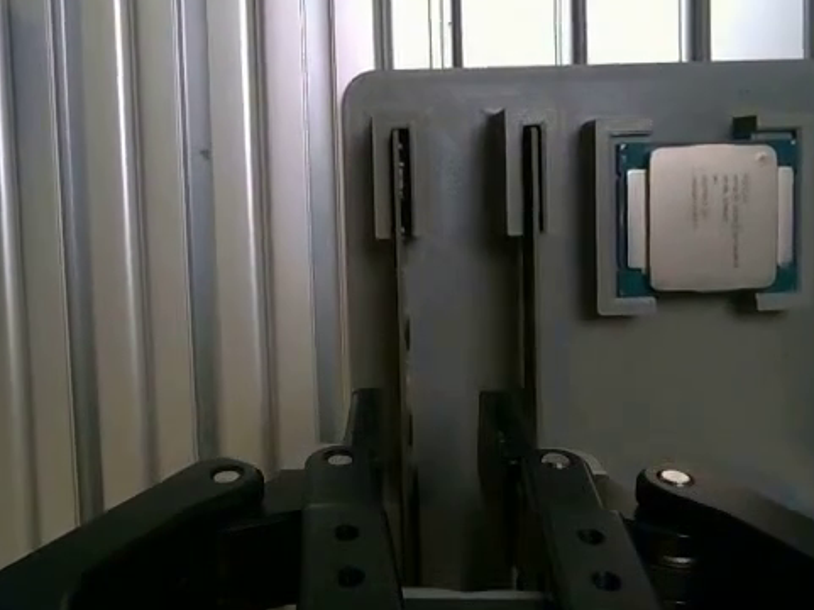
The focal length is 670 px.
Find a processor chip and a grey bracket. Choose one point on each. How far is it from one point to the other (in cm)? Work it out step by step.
Processor chip: pixel (711, 204), depth: about 19.1 cm
Grey bracket: pixel (606, 131), depth: about 19.4 cm
Offset in the image plane: about 3.7 cm
Depth offset = 19.4 - 19.1 = 0.3 cm
Distance = sqrt(offset in the image plane^2 + depth offset^2) = sqrt(3.7^2 + 0.3^2) = 3.7 cm
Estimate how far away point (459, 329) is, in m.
0.208
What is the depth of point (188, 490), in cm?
9.7
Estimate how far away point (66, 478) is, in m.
0.217
